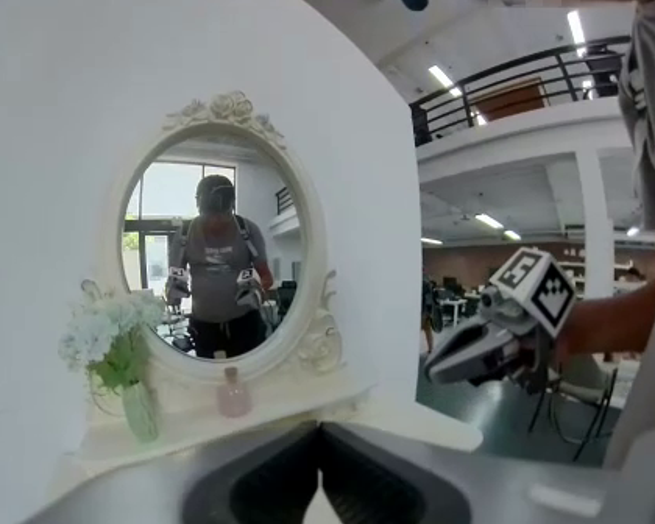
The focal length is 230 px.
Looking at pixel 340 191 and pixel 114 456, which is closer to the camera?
pixel 114 456

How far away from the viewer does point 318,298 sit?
642mm

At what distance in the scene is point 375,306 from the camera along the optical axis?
913 mm

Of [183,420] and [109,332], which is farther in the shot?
[183,420]

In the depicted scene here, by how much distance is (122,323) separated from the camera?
0.941 feet

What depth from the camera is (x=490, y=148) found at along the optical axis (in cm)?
245.1

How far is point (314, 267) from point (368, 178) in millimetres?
498

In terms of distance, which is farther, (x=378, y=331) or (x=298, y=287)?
(x=378, y=331)

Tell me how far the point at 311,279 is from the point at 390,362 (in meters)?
0.60

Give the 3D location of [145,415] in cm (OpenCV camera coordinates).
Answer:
(-33.1, 26.7, 29.6)

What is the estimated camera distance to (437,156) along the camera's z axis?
9.460ft

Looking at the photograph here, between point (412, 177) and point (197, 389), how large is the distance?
1277 millimetres

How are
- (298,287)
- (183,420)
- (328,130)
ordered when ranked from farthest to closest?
(328,130), (298,287), (183,420)

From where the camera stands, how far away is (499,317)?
0.768ft

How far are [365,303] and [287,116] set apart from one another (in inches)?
27.28

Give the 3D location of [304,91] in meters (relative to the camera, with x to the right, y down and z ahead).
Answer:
(-0.069, -0.598, 0.754)

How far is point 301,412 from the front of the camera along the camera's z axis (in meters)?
0.47

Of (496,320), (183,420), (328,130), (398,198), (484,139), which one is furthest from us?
(484,139)

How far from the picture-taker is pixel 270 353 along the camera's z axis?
56.1 centimetres

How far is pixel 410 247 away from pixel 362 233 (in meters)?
0.36

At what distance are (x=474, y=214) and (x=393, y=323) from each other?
3.37 m

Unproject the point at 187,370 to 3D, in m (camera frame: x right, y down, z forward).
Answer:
(-0.311, 0.232, 0.431)

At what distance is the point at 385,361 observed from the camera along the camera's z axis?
36.76 inches
